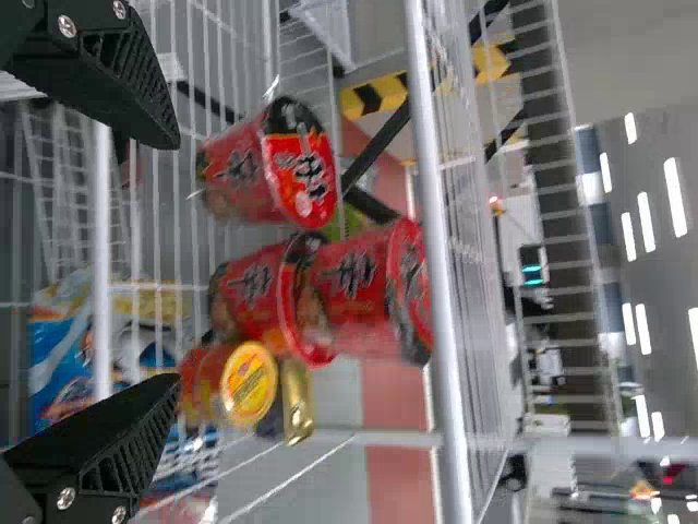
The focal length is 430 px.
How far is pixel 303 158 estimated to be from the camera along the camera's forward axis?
0.446 meters

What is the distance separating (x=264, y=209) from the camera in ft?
1.373

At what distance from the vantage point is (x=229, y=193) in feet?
1.393

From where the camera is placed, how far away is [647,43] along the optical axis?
144.2 cm

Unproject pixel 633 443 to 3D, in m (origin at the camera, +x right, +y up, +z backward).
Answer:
(0.258, -0.171, -0.394)

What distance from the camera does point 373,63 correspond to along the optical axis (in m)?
1.696

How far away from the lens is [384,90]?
1.659 metres

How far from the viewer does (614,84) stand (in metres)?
1.676

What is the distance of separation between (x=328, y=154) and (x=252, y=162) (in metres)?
0.119

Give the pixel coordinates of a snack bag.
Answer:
(49, 347)

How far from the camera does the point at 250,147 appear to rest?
0.398m

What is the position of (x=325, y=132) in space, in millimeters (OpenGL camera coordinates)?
(-32, 145, -492)
